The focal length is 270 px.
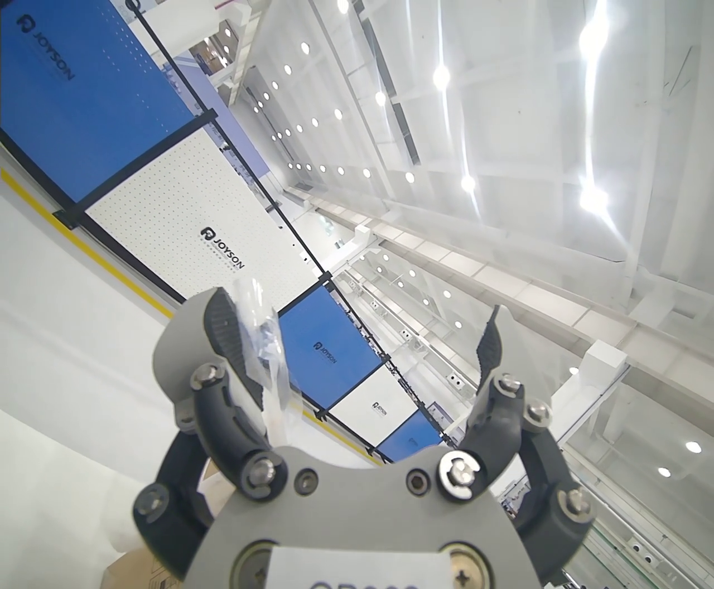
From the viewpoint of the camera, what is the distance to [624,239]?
20.002 ft

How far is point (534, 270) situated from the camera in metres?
8.648

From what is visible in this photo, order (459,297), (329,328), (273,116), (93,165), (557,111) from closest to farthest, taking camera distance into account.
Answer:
(93,165) < (329,328) < (557,111) < (459,297) < (273,116)

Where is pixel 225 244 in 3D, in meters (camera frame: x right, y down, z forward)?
(-1.086, -0.392, 2.044)

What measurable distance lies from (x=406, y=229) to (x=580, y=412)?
9.432 meters

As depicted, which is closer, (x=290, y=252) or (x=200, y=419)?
(x=200, y=419)

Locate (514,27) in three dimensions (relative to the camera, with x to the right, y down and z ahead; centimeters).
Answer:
(321.2, -580.1, 527.3)

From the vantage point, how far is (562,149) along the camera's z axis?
239.99 inches

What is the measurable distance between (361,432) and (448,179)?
885.2 cm

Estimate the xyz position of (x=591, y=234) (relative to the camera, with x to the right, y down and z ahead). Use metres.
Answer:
(5.883, -1.556, 6.688)

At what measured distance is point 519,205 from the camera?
25.890ft

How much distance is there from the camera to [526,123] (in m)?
6.389

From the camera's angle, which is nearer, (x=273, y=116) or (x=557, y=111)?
(x=557, y=111)

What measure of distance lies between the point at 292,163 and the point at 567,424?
1749.0 cm

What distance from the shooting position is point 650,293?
6.197 m

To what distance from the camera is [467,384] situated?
11.116 m

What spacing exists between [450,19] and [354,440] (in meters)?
9.478

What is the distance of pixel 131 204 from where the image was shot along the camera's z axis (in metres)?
1.694

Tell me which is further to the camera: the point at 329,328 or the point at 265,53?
the point at 265,53

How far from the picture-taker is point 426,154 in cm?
950.9

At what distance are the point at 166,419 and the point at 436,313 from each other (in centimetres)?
1321.4

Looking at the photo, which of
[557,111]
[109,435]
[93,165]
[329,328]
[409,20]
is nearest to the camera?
[109,435]

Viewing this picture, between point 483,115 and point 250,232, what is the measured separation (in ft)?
25.828
